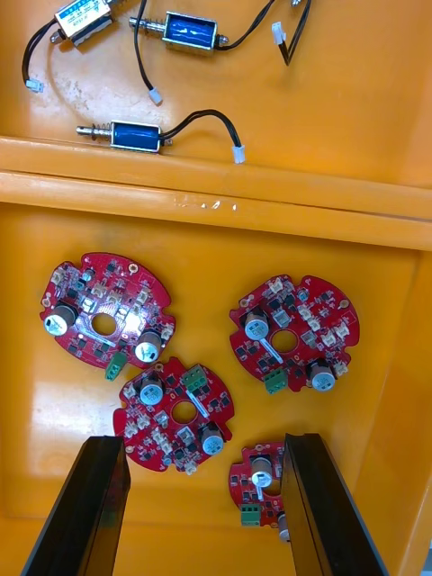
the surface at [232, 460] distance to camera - 0.292 m
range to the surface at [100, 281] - 0.236 m
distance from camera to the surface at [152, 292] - 0.238 m
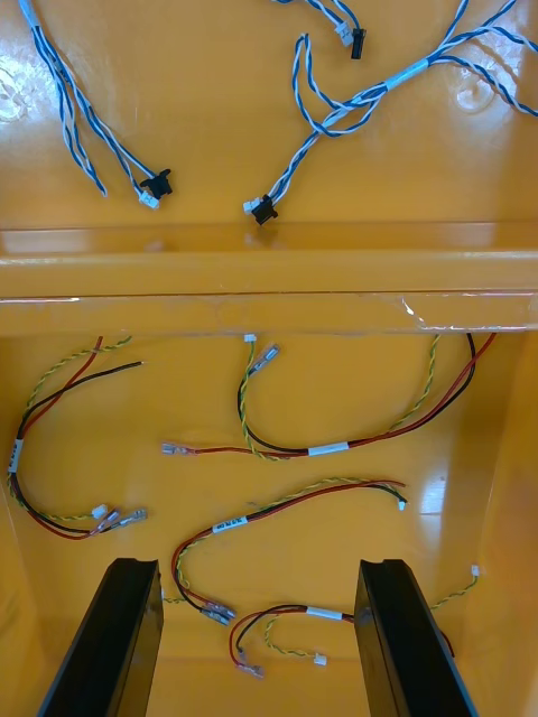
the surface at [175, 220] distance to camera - 0.213 m
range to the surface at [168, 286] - 0.160 m
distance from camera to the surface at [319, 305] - 0.162 m
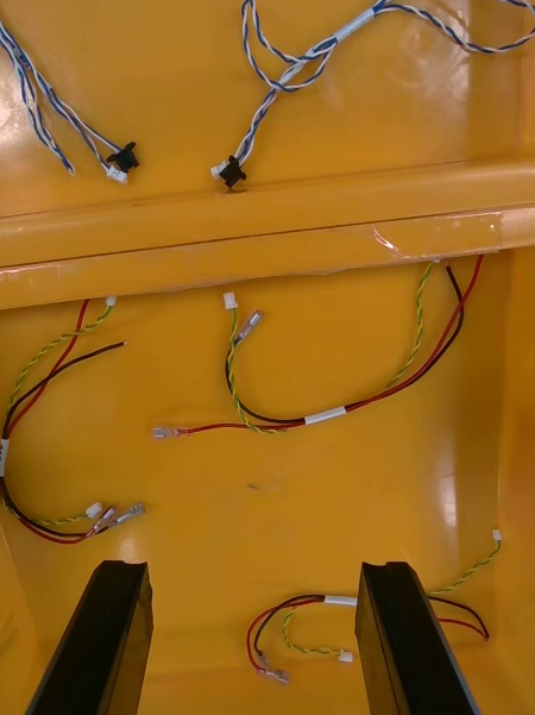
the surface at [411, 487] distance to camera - 0.283 m
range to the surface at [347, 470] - 0.276 m
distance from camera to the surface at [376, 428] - 0.269 m
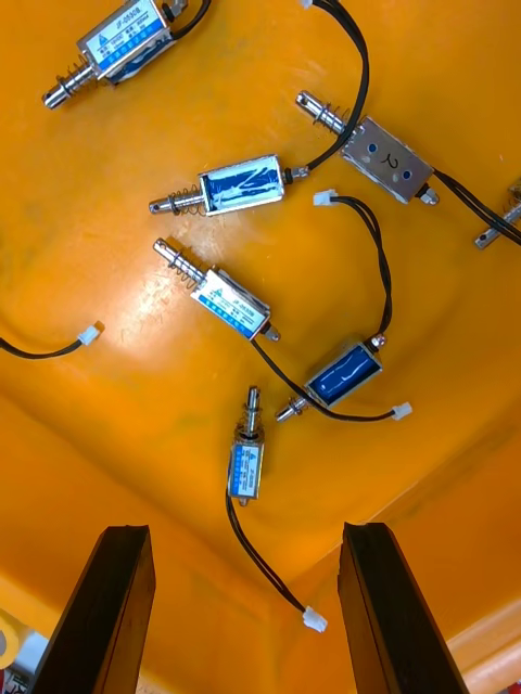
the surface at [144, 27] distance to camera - 0.140 m
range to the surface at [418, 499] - 0.194 m
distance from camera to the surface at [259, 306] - 0.169 m
